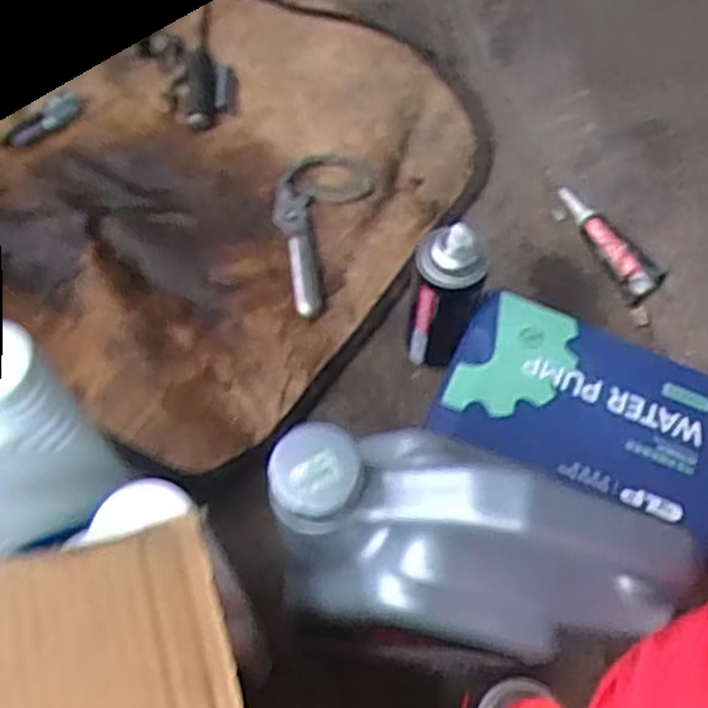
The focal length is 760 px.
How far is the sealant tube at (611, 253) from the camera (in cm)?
77.3
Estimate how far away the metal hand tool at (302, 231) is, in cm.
79.2
